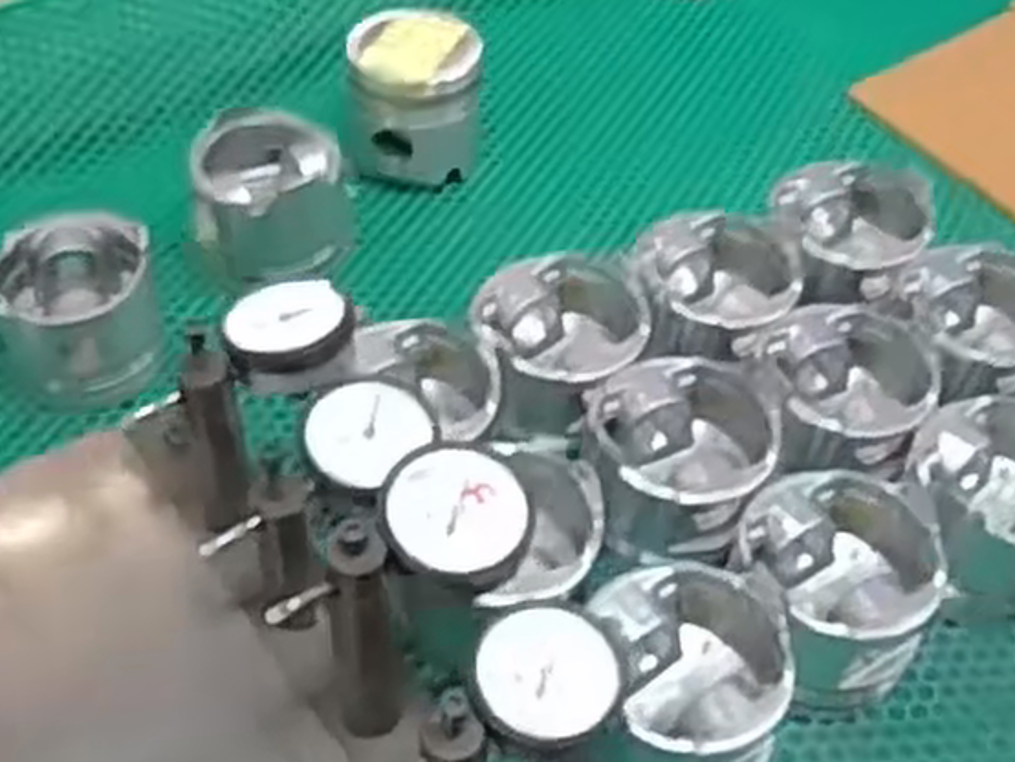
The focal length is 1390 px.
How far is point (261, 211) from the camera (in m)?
0.85
